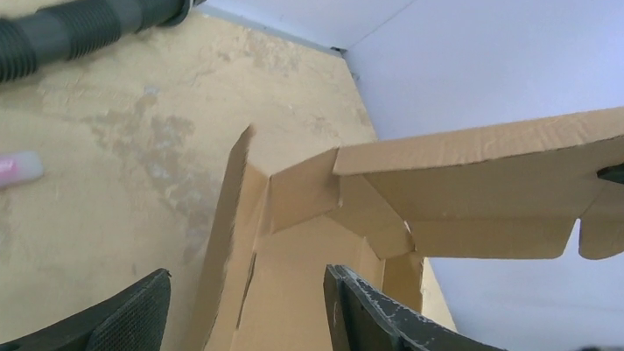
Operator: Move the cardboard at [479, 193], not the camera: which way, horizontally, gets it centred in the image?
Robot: left
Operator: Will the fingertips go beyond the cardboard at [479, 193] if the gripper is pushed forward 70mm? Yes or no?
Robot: no
